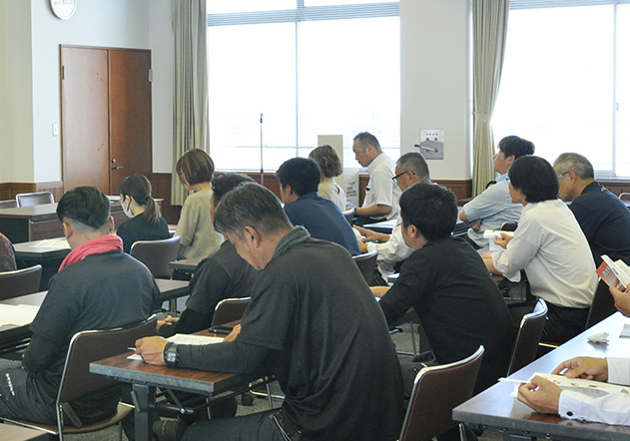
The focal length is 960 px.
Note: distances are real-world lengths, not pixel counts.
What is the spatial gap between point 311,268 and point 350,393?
1.27ft

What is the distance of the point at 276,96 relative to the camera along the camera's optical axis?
412 inches

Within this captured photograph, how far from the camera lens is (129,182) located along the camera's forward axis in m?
5.89

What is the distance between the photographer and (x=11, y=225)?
740cm

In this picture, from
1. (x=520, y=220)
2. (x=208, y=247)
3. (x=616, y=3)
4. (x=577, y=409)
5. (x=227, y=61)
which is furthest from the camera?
(x=227, y=61)

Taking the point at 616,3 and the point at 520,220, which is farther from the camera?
the point at 616,3

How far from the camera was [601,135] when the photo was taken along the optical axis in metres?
9.07

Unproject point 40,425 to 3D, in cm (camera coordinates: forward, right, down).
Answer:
(348, -100, 75)

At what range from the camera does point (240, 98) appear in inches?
418

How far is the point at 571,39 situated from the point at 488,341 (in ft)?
19.8

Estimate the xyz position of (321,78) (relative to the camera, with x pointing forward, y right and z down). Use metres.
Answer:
(10.17, 0.07, -1.51)

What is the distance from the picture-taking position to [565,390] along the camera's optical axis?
8.51 feet

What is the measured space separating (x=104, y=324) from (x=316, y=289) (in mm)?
1027

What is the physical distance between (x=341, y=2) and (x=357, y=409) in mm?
7582

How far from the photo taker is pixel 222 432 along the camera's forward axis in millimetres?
3134

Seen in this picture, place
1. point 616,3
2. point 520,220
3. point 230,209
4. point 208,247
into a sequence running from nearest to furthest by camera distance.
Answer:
1. point 230,209
2. point 520,220
3. point 208,247
4. point 616,3

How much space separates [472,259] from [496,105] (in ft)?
19.0

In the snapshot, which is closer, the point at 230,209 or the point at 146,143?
the point at 230,209

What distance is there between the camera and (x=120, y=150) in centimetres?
1053

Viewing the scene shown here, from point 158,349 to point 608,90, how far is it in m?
6.88

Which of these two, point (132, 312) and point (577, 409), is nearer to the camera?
point (577, 409)

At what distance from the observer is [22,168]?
30.5ft

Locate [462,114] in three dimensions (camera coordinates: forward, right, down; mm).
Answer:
(9262, 1410, -1019)
